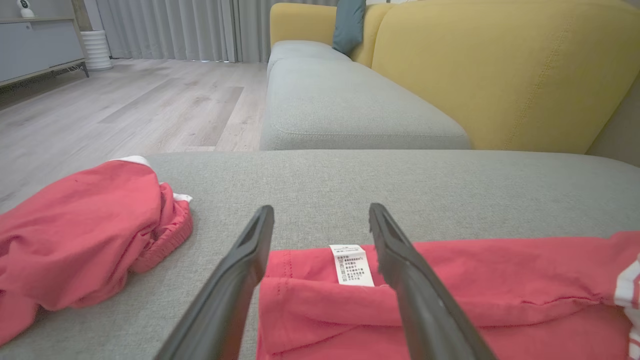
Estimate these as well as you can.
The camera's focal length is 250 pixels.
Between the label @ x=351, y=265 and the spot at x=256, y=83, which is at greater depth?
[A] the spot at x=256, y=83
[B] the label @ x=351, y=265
[A]
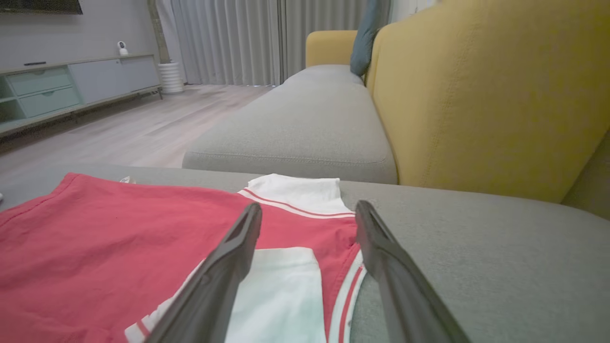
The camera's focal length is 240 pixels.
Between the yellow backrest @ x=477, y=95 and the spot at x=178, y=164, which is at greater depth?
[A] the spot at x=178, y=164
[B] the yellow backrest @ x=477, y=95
[A]
